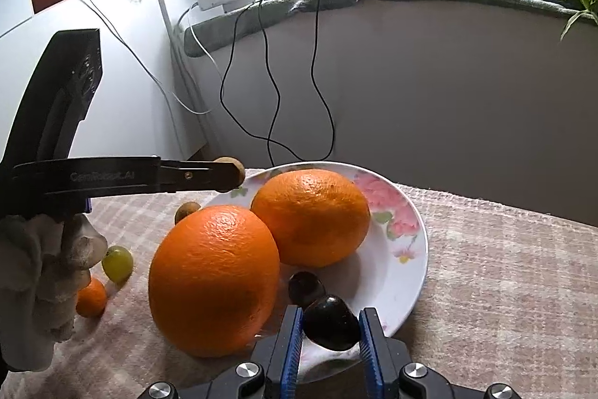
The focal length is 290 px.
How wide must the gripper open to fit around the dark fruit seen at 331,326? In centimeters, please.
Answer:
2.1 cm.
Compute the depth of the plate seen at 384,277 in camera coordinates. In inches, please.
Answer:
6.6 in.
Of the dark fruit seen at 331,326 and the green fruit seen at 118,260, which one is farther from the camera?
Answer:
The green fruit.
